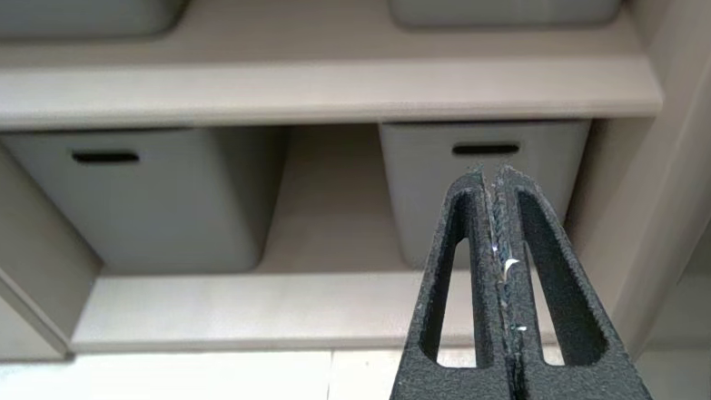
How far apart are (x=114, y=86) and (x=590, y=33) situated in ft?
1.481

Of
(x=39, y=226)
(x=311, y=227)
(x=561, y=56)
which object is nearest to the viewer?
(x=561, y=56)

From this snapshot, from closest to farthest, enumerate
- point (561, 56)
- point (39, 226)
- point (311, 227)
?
point (561, 56) < point (39, 226) < point (311, 227)

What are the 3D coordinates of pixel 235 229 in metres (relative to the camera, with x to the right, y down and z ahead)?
(-0.159, 0.040, 0.832)

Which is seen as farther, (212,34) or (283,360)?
(283,360)

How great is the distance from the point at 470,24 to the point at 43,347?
0.697 m

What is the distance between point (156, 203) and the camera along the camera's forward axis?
2.573 ft

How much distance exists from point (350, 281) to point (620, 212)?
0.413m

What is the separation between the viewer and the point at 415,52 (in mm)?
561

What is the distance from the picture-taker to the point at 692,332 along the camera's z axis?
1.452ft

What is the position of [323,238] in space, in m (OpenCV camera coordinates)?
(-0.046, 0.059, 0.933)

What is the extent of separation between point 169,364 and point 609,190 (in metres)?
0.638

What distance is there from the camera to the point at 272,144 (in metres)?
0.971

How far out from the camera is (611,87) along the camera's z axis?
1.638ft

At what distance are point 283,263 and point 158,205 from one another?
20.8 centimetres

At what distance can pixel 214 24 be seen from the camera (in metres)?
0.623

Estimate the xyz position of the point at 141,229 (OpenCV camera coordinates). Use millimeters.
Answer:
(-281, 38, 829)

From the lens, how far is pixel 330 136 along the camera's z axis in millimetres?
1081

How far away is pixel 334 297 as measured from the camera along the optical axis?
0.865 m

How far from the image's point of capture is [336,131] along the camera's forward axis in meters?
1.091

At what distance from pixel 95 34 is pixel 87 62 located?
3.1cm

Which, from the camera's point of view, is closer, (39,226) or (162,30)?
(162,30)

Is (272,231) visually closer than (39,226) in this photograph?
No
